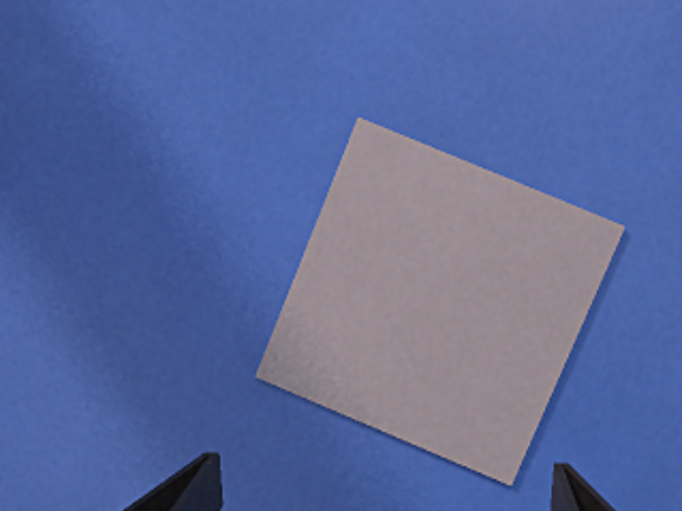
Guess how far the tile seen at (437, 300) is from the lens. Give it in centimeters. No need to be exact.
20
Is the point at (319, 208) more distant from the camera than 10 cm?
Yes.
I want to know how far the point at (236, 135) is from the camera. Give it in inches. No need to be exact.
8
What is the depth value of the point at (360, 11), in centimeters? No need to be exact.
20
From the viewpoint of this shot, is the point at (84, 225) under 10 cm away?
No.
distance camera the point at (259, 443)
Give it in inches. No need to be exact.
8
